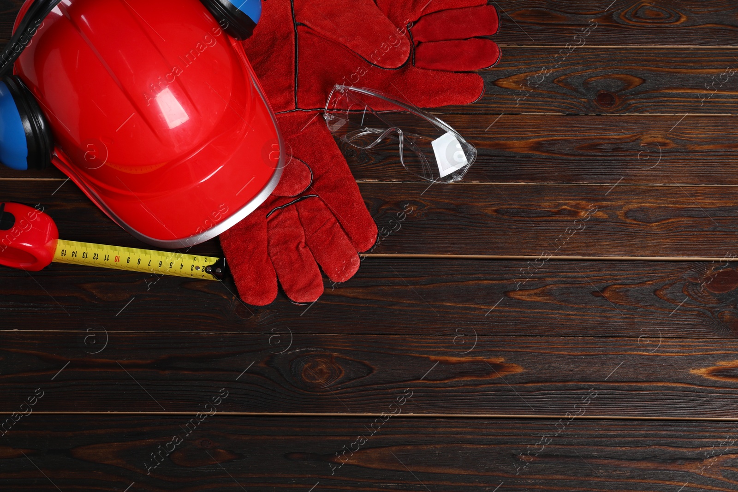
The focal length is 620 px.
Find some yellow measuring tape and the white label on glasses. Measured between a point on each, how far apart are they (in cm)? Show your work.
Yellow measuring tape: pixel (139, 259), depth ≈ 57.3 cm
White label on glasses: pixel (449, 154), depth ≈ 60.6 cm
Difference across the image ≈ 30.9 cm
Depth difference = 60.6 − 57.3 = 3.3 cm
Straight-line distance = √(difference across the image² + depth difference²) = √(30.9² + 3.3²) = 31.1 cm
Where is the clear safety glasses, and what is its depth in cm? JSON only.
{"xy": [398, 131], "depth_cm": 61.4}
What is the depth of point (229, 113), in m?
0.502
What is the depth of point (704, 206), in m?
0.615
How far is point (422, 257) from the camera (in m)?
0.602
